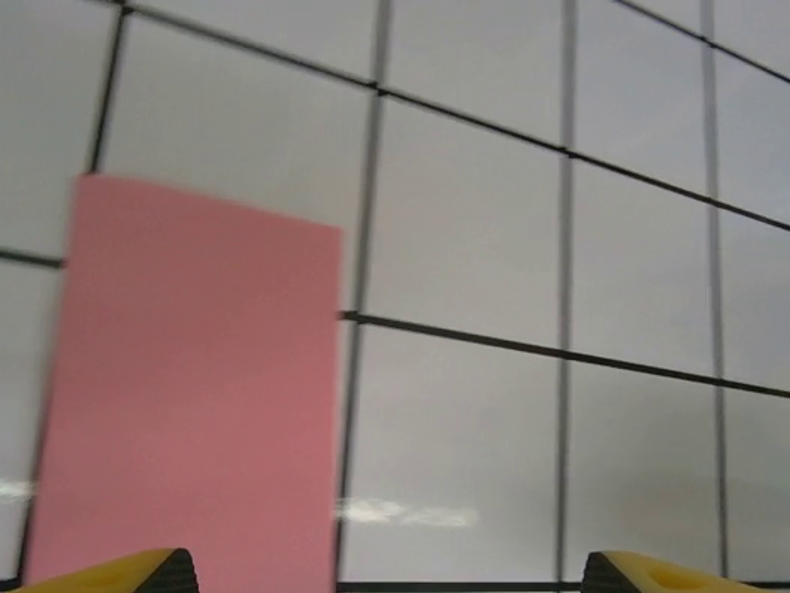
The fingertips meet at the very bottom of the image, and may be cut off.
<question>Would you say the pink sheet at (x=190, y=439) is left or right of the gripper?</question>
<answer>left</answer>
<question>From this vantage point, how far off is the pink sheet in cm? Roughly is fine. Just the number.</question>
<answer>20</answer>
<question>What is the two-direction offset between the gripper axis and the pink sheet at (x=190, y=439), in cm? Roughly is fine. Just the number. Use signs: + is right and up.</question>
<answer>-7, -4</answer>
